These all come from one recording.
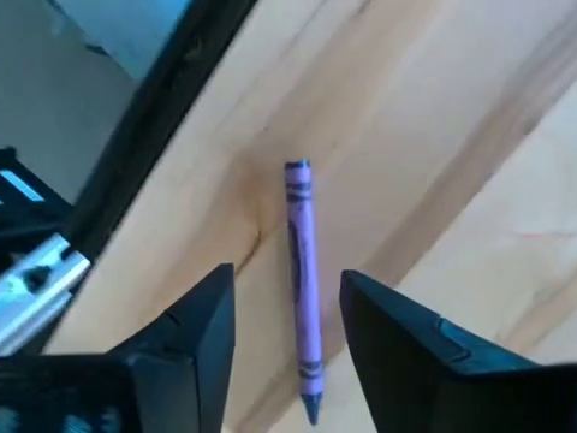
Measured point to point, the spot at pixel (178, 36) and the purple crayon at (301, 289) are 10 cm apart.
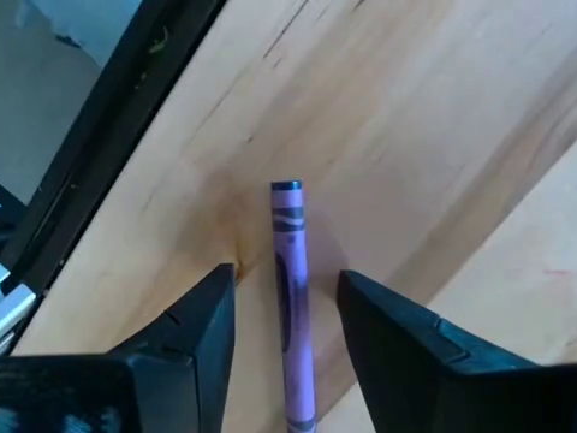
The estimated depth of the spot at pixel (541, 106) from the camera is 10 cm.
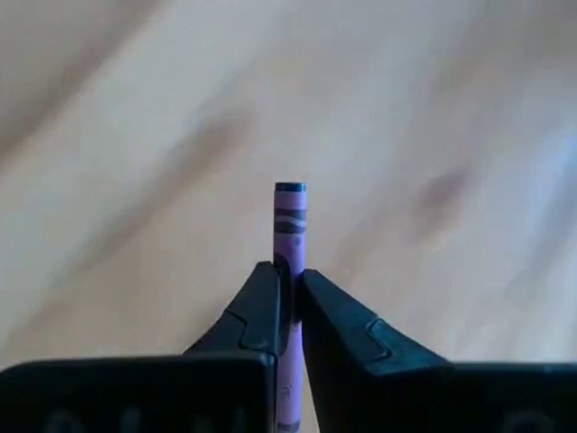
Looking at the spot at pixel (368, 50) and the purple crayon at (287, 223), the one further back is the spot at pixel (368, 50).
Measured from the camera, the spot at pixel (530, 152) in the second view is 10 cm away.
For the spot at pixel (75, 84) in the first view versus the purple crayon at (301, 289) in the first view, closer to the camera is the purple crayon at (301, 289) in the first view.
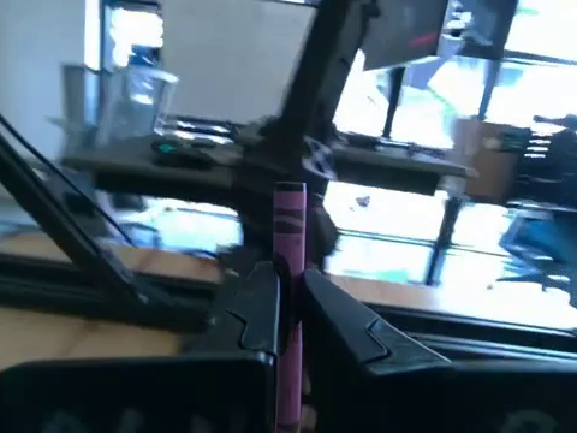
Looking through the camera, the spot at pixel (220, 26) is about 263 cm away.
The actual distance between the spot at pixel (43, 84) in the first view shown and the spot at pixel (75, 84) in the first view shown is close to 10 cm.
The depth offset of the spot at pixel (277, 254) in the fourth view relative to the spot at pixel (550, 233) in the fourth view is -234 cm.
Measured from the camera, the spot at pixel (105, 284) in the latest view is 34 cm away.
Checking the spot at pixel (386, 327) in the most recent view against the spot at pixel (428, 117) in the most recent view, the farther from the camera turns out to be the spot at pixel (428, 117) in the most recent view.
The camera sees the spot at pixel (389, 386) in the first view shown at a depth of 8 cm.
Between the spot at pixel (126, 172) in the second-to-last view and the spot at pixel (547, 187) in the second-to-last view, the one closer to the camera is the spot at pixel (126, 172) in the second-to-last view.
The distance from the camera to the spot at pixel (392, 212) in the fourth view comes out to 315 cm.
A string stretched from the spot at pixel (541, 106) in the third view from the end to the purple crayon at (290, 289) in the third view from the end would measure 8 cm.
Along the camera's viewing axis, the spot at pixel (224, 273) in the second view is 10 cm out.
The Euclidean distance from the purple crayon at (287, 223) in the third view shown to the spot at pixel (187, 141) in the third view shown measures 7 cm.
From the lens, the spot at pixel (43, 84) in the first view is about 99 cm away.
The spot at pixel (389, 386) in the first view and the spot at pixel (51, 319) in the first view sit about 14 cm from each other.
